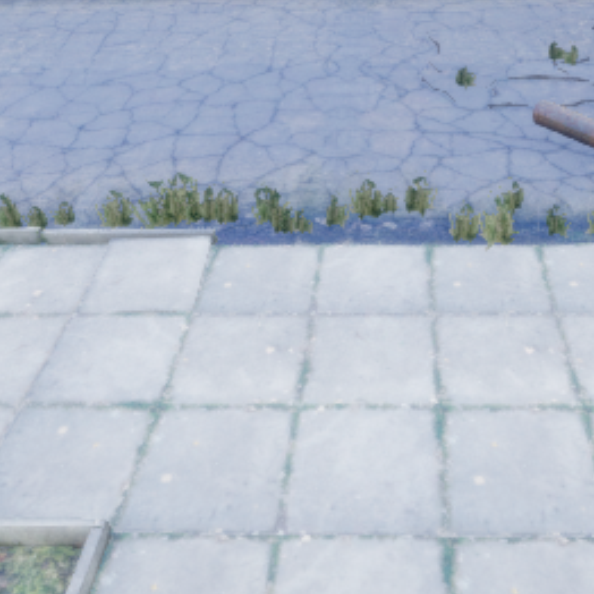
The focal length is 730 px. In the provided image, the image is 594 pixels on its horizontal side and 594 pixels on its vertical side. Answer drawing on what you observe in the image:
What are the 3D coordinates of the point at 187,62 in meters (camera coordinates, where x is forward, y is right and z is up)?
(10.89, -1.61, 3.60)

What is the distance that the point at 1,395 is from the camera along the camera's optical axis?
18.7 ft

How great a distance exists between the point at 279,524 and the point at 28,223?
14.3 ft

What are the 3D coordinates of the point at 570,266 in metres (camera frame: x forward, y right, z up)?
(6.24, 2.46, 0.29)

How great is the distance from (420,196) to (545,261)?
1.41 meters

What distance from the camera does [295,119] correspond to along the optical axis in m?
9.04

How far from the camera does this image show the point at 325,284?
251 inches

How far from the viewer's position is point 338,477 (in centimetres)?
481

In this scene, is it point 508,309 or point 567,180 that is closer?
point 508,309

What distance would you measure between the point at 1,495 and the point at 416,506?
8.58 feet

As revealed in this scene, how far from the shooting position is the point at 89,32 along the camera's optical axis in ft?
40.3

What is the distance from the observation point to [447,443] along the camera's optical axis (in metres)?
4.91

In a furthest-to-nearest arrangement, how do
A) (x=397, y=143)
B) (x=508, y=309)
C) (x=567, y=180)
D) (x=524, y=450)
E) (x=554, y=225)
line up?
(x=397, y=143), (x=567, y=180), (x=554, y=225), (x=508, y=309), (x=524, y=450)

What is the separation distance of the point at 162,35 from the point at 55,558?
946 centimetres

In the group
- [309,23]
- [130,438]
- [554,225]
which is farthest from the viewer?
[309,23]

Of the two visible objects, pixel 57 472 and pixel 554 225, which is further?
pixel 554 225

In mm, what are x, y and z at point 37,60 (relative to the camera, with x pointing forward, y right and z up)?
(11363, -3941, 3721)

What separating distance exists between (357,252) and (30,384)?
2880 millimetres

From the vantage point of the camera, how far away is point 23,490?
501 cm

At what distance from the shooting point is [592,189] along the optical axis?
719 cm

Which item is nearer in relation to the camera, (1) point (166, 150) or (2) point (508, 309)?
(2) point (508, 309)

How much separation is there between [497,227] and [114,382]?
11.6 ft

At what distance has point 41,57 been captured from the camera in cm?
1144
